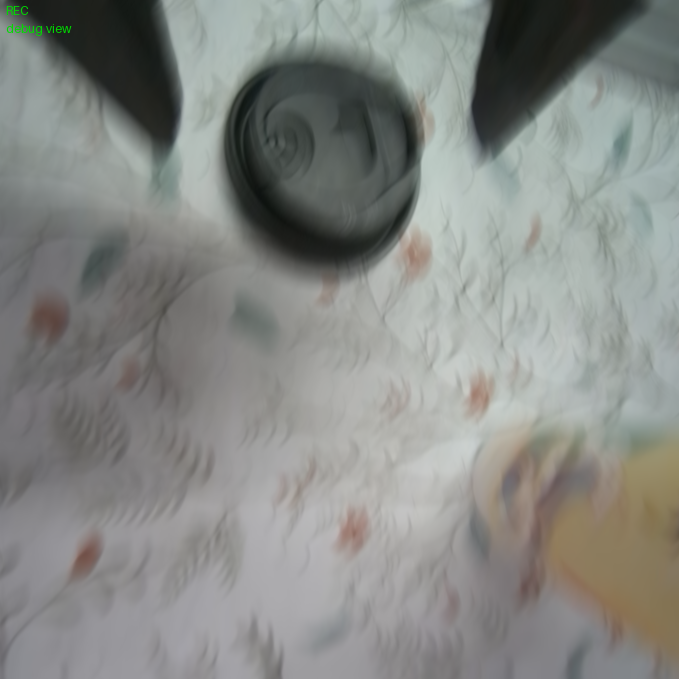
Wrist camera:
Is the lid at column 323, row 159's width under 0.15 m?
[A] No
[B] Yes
B
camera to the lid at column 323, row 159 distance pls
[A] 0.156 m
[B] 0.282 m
A
